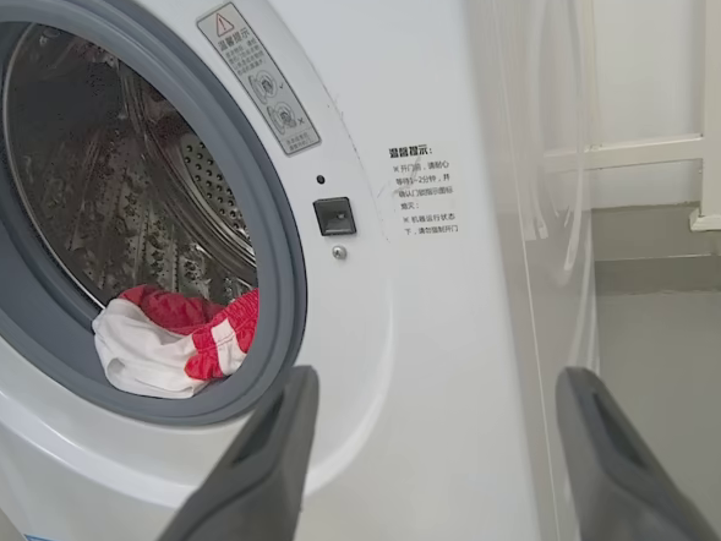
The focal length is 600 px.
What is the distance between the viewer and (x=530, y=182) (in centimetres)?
35.2

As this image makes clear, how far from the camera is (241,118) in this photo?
336mm

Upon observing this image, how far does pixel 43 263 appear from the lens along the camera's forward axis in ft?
1.787

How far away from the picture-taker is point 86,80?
641mm

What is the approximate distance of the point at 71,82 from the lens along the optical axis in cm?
62.3

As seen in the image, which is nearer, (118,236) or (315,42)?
(315,42)

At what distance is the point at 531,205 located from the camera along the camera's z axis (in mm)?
359

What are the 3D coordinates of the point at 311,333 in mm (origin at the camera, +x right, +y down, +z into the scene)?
(-31, 41, 387)

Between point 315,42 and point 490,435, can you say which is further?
point 490,435

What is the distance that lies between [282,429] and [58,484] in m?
0.571

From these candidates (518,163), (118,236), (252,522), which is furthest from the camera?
(118,236)

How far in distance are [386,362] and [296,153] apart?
0.131 meters

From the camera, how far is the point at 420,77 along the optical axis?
267 mm

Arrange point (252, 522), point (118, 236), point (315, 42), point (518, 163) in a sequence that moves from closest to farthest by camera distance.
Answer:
point (252, 522)
point (315, 42)
point (518, 163)
point (118, 236)

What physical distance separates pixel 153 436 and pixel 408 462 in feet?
0.779

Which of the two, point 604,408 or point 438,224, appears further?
point 438,224

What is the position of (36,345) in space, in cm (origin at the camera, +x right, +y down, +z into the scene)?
(-26.2, 6.2, 50.8)

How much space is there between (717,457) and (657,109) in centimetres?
57.4

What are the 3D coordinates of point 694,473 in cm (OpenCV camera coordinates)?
(38.4, 23.4, 64.7)

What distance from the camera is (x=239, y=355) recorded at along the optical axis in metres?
0.474

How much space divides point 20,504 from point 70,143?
14.50 inches

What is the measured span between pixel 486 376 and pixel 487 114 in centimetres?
14.1

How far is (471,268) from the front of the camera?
299 mm
